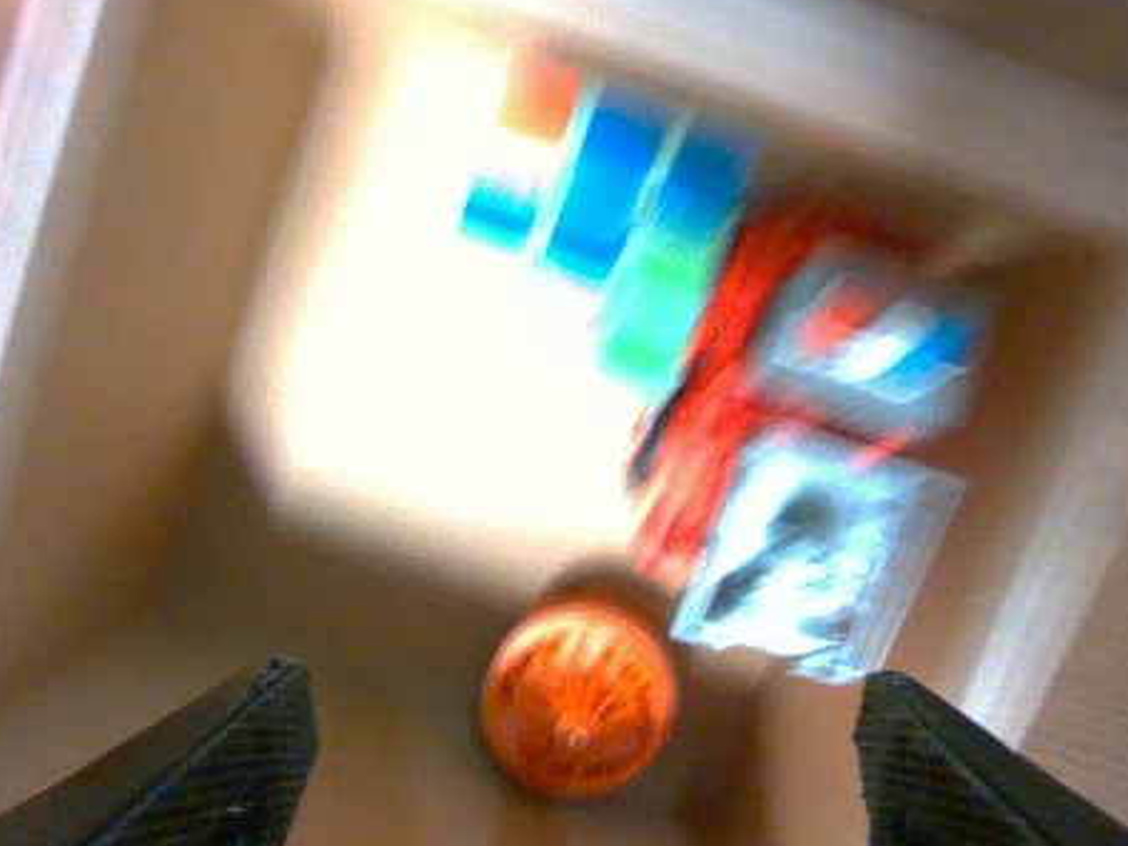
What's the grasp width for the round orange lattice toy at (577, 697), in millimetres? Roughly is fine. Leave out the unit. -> 49
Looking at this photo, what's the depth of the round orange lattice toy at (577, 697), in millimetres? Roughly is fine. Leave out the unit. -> 210
